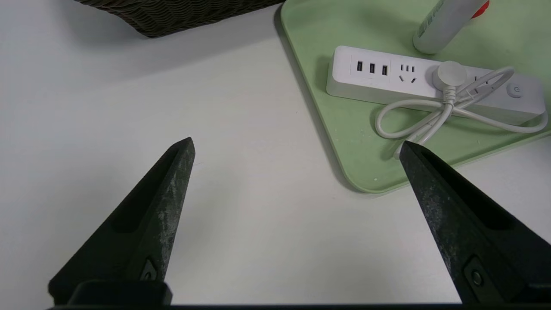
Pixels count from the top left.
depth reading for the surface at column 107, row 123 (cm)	31.0
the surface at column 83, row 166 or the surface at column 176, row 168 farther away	surface at column 83, row 166
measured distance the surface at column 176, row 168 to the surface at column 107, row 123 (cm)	26.2
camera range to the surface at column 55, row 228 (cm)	27.8
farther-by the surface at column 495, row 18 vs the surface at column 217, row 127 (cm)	5.6
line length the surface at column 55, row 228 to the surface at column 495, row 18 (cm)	58.7
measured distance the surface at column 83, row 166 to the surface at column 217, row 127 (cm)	14.8
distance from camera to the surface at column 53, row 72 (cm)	32.5
